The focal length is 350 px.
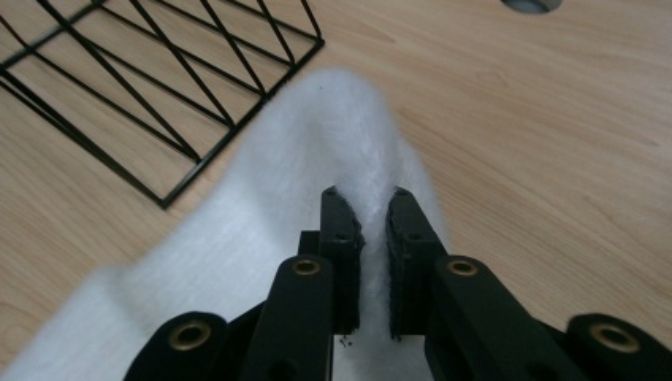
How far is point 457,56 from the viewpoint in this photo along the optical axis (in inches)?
9.54

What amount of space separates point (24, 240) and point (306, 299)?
0.214 metres

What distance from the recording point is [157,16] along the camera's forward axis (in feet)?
0.907

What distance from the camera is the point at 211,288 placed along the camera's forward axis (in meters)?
0.175

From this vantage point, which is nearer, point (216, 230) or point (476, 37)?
point (216, 230)

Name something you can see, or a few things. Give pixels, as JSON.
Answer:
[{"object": "white fabric", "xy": [349, 150]}]

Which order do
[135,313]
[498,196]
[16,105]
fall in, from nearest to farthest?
[135,313] → [498,196] → [16,105]

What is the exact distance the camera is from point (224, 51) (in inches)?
10.03

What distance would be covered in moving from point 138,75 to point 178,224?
0.128 m

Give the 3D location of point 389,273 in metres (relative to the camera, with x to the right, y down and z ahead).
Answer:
(0.014, 0.022, 0.091)

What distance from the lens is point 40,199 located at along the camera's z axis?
0.670ft

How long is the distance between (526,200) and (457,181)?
3.9 cm

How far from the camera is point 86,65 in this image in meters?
0.254

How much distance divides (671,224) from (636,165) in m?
0.036

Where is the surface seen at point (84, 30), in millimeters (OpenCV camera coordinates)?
(-200, -127, 273)

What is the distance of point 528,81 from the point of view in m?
0.229

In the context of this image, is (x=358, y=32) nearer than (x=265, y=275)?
No

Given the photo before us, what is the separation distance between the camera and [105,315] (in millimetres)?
171
